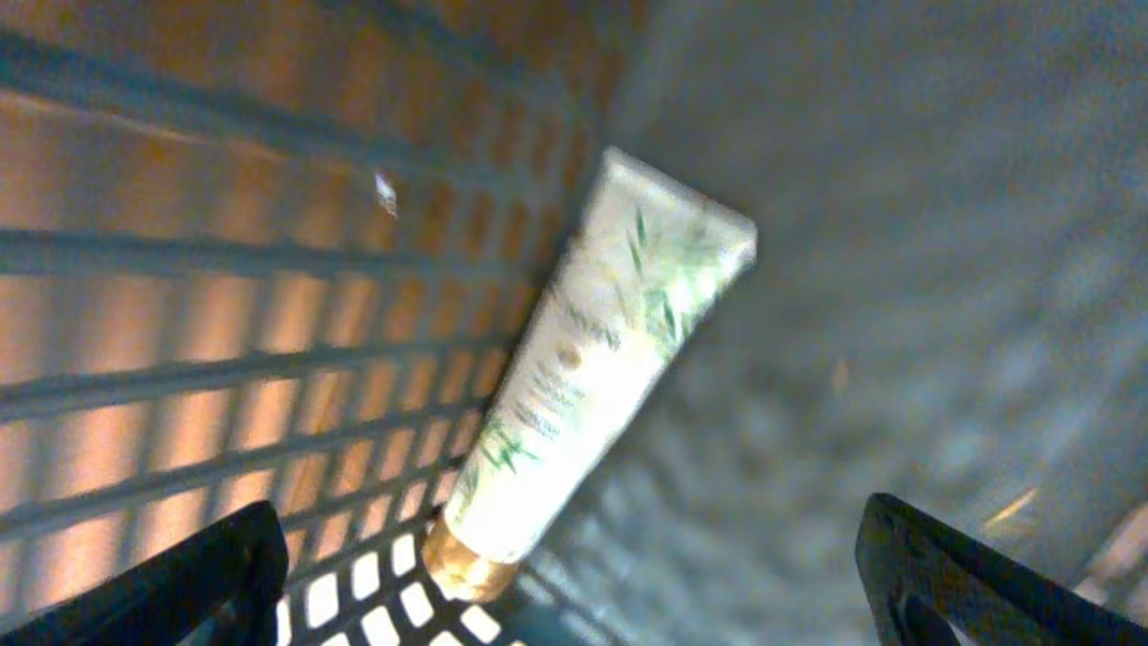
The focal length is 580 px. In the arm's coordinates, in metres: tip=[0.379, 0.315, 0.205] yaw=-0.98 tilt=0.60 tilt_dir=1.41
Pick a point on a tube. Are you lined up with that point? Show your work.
Tube: at (664, 248)
Where the gripper would land if lowered vertically: (759, 381)
Offset right in the picture ≈ -0.038 m
Offset up in the picture ≈ 0.057 m
Picture right, in the arm's axes = (cos(yaw), sin(yaw)) = (cos(-0.98), sin(-0.98)) = (0.557, -0.830)
Picture up, in the arm's axes = (-sin(yaw), cos(yaw)) = (0.830, 0.557)
Move = offset right × picture right + offset up × picture up = -0.038 × (0.557, -0.830) + 0.057 × (0.830, 0.557) = (0.026, 0.063) m
New position = tip + move = (0.379, 0.315) + (0.026, 0.063) = (0.405, 0.378) m
Length of the move = √(0.026² + 0.063²) = 0.068 m
Lined up (within 0.02 m)? 0.068 ≥ 0.02, so no
